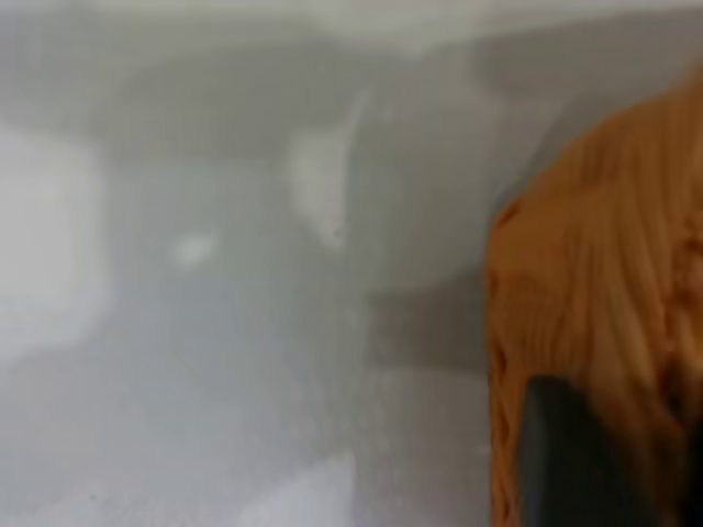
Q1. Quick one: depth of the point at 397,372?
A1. approx. 20.3 centimeters

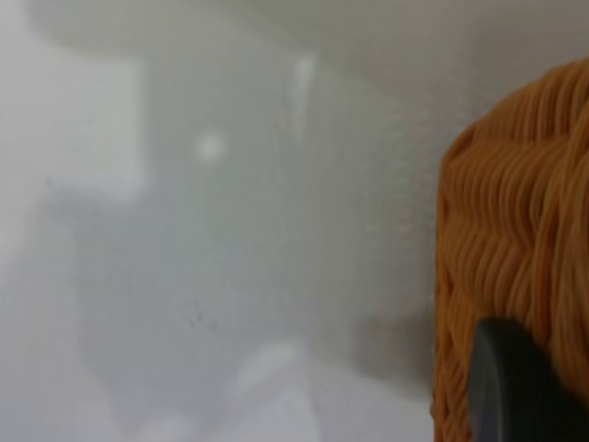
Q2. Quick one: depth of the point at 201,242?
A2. approx. 20.6 centimeters

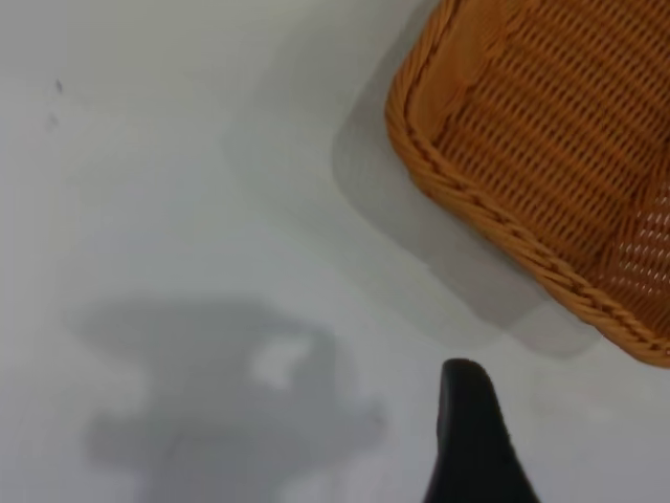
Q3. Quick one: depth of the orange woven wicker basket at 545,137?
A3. approx. 39.6 centimeters

